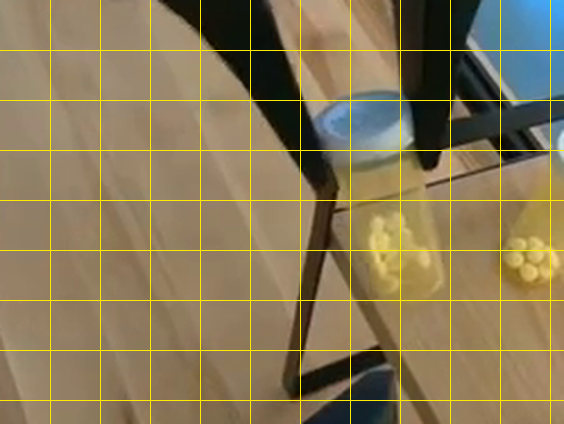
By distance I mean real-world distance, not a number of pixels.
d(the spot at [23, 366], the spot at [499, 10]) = 1.884 m
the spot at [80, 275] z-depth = 0.416 m
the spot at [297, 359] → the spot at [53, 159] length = 0.199 m
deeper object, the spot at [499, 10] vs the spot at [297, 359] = the spot at [499, 10]
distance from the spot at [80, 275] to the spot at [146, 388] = 0.074 m
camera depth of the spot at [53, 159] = 0.460 m
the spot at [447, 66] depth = 0.185 m
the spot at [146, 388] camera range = 0.380 m
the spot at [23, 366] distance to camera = 0.383 m
